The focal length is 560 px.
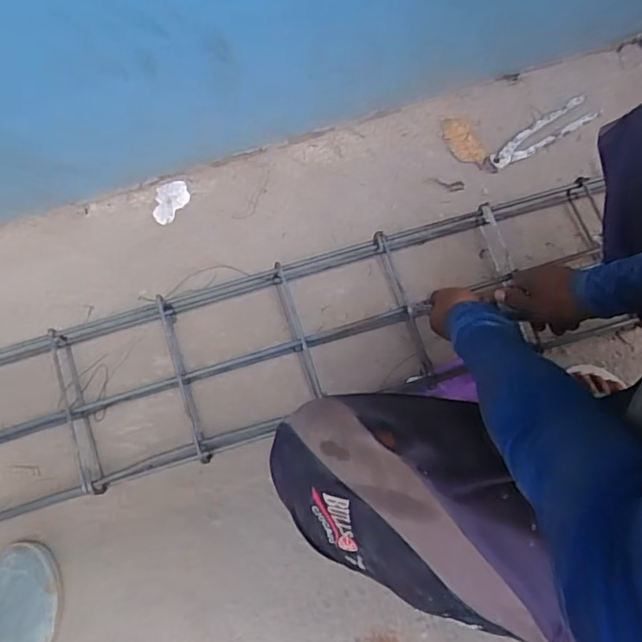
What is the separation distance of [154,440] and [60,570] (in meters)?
0.209

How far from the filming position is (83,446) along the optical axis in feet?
2.709

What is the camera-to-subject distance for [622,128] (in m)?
0.634

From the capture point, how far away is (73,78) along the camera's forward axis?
0.732 meters

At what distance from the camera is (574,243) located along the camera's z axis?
915 millimetres

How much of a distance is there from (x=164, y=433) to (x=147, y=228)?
33.4 cm

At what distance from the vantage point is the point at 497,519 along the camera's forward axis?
44.6cm

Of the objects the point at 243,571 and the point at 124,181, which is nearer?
the point at 243,571

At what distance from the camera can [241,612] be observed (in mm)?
763

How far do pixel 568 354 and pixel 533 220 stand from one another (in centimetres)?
22.8

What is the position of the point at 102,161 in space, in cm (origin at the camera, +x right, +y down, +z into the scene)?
(-33.9, -24.8, 87.5)

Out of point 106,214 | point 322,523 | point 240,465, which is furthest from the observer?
point 106,214

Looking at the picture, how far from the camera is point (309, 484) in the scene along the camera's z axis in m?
0.474

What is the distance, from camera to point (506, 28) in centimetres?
90.7

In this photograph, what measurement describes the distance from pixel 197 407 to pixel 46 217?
1.325ft

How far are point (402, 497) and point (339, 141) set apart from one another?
682mm

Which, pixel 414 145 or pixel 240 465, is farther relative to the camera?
pixel 414 145

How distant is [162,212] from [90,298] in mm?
181

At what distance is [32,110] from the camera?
29.86 inches

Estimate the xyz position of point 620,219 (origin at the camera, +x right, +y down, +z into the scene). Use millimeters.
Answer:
(320, -109, 603)

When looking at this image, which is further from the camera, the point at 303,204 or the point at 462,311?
the point at 303,204

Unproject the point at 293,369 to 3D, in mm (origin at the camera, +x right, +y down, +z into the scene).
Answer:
(-43, 75, 881)

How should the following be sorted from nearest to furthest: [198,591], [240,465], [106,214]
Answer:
[198,591], [240,465], [106,214]
